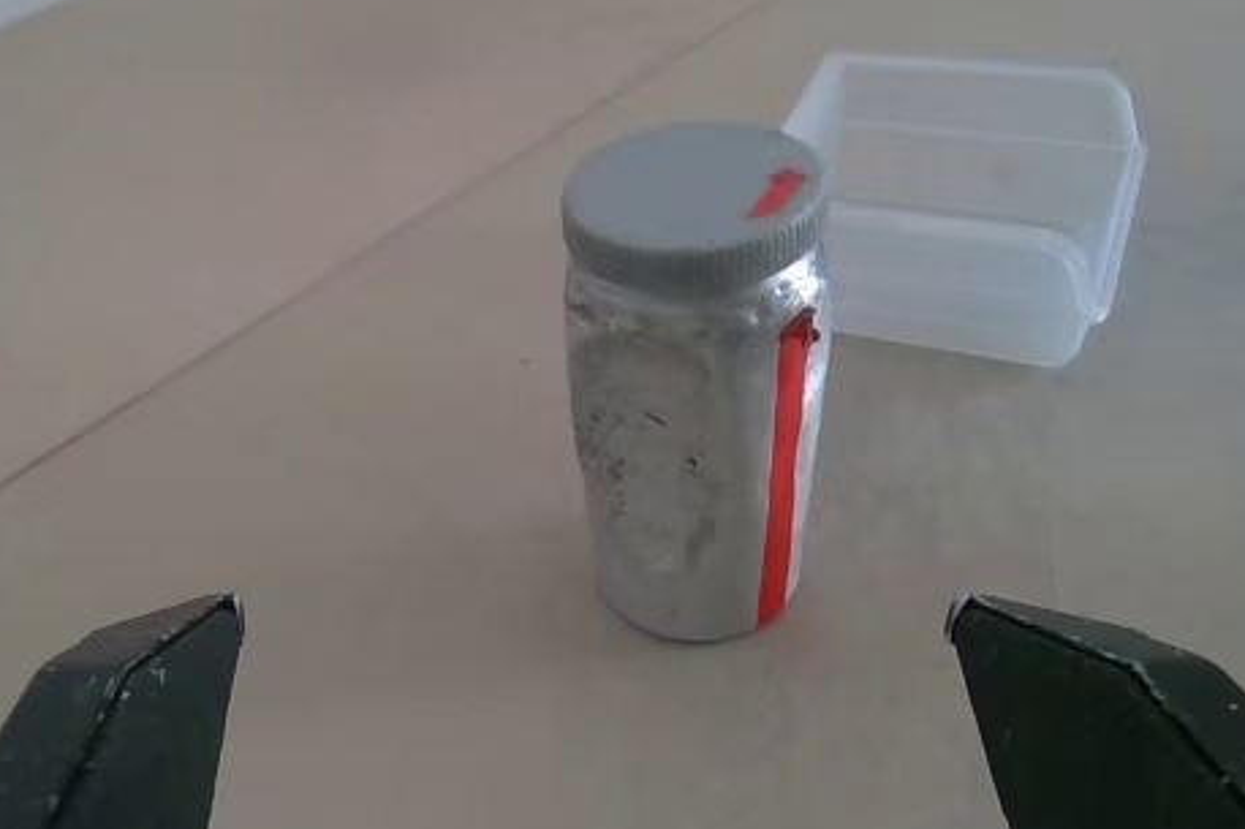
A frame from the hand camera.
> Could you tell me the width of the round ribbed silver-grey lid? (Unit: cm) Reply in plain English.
Best guess: 4.9 cm.
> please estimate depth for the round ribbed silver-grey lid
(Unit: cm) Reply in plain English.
Roughly 20.2 cm.
